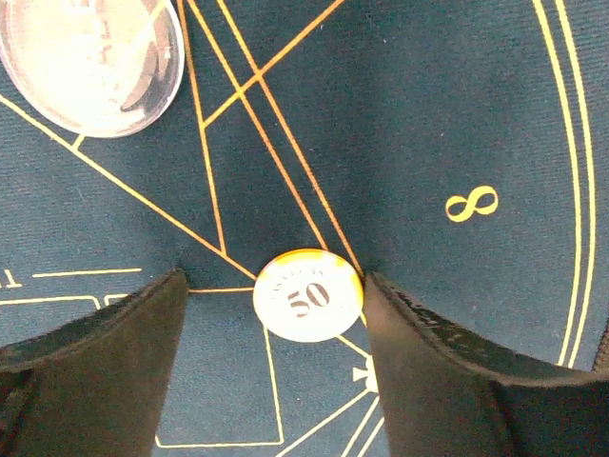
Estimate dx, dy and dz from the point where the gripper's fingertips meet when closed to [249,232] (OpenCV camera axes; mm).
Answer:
(-8, -17, -8)

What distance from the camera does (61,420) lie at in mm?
66

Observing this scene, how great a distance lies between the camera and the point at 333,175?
0.431 ft

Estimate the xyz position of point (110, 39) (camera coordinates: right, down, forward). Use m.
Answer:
(-0.053, -0.052, 0.110)

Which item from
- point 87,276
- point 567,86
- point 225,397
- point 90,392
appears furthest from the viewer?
point 225,397

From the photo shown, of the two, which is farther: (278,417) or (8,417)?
(278,417)

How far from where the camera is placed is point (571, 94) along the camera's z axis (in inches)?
4.75

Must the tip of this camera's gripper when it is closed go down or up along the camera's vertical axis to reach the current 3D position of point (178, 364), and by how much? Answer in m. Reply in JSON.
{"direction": "down", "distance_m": 0.038}

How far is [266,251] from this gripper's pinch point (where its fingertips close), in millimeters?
12

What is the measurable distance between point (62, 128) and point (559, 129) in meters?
0.151

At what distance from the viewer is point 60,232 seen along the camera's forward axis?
13.9cm

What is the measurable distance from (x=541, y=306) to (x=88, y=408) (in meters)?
0.152

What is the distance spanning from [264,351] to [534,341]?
0.107 meters

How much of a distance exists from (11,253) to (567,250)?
7.73 inches

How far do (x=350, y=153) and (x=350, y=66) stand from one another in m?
0.026

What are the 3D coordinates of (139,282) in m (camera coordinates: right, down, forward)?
(-0.061, 0.020, 0.149)

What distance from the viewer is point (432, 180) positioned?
13.2 cm

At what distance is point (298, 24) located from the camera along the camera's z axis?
111 millimetres

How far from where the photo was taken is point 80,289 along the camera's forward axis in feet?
0.493

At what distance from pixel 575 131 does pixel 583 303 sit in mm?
68

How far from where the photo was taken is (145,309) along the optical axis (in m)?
0.103

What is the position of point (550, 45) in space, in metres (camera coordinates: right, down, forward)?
(0.068, -0.050, 0.114)

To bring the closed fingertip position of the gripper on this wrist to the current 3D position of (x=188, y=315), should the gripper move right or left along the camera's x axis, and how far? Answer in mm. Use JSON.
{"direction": "left", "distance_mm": 33}

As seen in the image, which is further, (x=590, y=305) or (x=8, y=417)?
(x=590, y=305)

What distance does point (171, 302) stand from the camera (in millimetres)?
127

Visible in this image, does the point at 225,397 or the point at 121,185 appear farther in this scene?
the point at 225,397

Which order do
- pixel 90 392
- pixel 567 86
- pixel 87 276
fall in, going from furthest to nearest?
pixel 87 276, pixel 567 86, pixel 90 392
